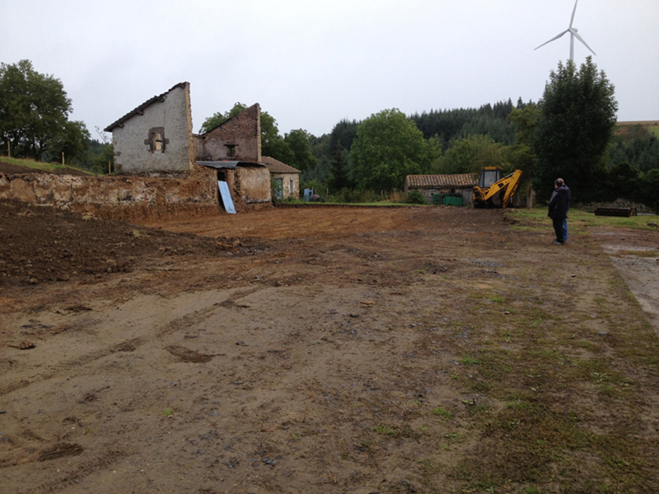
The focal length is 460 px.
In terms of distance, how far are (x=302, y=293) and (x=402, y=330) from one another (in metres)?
1.97

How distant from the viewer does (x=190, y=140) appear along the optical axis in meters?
25.4

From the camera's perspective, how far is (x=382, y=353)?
14.5 feet

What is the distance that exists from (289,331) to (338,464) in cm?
242

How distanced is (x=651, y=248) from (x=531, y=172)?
22.5m

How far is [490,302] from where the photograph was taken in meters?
6.15

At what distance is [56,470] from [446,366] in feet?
9.81

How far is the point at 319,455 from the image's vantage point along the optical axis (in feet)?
9.17

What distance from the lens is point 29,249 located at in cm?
784

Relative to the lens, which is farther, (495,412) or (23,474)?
(495,412)

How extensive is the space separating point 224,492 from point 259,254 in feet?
25.3

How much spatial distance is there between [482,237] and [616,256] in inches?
161

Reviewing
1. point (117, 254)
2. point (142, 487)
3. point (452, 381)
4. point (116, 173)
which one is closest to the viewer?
point (142, 487)

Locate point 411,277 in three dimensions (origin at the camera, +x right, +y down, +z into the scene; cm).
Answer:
(137, 51, 771)

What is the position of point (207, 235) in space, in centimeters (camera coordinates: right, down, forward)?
(-381, -35, 1445)

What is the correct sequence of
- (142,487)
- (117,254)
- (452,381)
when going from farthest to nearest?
(117,254) → (452,381) → (142,487)

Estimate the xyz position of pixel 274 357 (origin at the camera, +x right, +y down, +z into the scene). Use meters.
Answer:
(-0.52, 1.04, 4.35)

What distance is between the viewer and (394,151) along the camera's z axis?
204 ft

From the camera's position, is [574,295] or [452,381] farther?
[574,295]

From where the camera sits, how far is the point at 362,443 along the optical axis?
2.92 metres

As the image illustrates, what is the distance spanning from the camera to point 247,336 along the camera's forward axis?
16.1 ft

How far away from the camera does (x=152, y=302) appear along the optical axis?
614 centimetres

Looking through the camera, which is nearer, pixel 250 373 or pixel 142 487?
pixel 142 487
